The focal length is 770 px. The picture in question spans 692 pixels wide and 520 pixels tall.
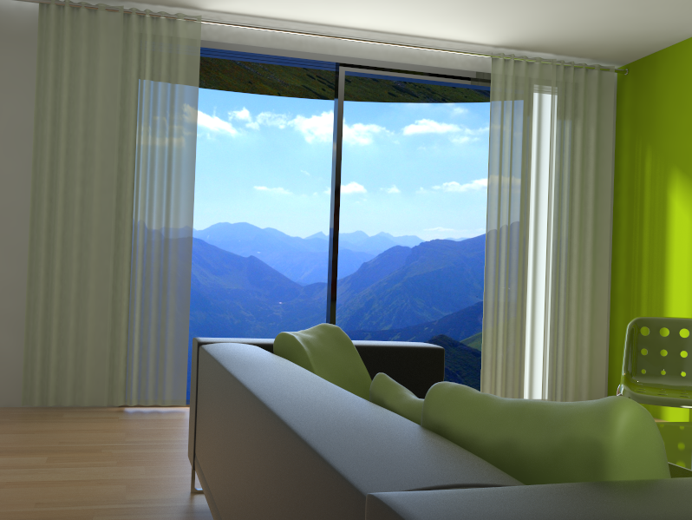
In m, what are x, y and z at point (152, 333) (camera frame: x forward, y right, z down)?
(4.95, -1.26, 0.48)

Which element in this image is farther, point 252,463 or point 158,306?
point 158,306

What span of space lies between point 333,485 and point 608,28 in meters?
4.90

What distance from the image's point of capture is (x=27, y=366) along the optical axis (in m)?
4.77

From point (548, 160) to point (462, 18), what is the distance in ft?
4.30

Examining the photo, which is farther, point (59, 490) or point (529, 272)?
point (529, 272)

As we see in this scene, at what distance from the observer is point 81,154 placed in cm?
486

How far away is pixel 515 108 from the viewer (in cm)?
575

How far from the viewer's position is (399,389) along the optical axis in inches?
65.2

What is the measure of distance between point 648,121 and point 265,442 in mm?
5050

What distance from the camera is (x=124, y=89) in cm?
498

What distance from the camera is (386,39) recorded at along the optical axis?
5576mm

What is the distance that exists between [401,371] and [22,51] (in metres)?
3.43

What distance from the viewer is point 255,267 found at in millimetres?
11536

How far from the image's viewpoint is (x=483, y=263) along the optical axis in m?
11.6

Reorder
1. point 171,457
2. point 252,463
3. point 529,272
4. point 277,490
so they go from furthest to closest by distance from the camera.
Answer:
point 529,272 > point 171,457 > point 252,463 > point 277,490

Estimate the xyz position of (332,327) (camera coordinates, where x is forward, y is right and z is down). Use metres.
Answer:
(2.95, -0.05, 0.26)

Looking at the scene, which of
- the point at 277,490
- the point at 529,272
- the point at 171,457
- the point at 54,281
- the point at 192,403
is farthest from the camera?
the point at 529,272

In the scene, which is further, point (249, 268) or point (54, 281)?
point (249, 268)

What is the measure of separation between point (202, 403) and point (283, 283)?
29.4ft

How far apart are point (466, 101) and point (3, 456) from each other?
949 centimetres

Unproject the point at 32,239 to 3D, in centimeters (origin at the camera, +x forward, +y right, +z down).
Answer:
(479, -198, -13)

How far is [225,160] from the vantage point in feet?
37.5
